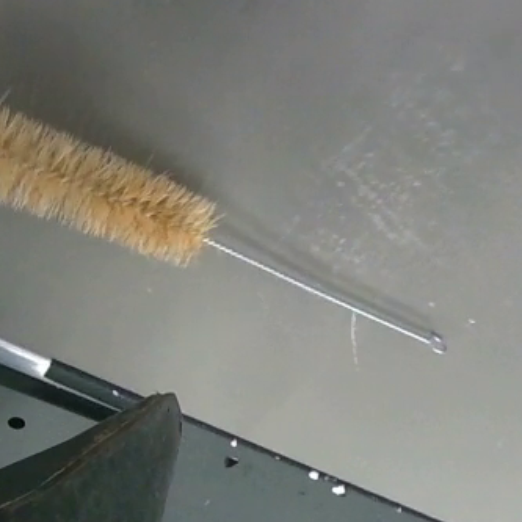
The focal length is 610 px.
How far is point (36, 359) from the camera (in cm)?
23.0
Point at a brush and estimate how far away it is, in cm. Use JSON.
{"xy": [41, 163], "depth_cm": 17.9}
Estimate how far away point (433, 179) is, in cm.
22.0
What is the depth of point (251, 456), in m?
0.277
